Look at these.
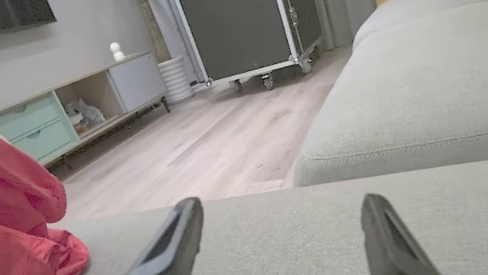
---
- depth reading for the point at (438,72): 2 ft
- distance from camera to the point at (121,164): 7 ft
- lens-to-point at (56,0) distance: 9 ft
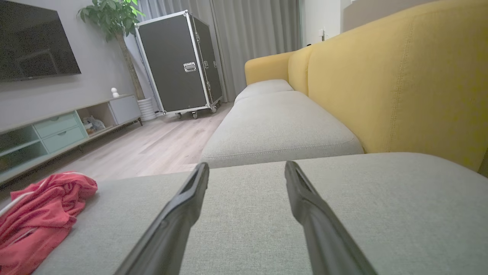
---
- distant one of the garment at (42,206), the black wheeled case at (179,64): The black wheeled case
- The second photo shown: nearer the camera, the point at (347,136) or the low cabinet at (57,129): The point at (347,136)
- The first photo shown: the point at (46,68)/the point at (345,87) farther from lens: The point at (46,68)
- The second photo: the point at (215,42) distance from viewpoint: 11 ft
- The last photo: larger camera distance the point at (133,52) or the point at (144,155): The point at (133,52)
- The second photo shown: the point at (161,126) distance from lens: 9 ft
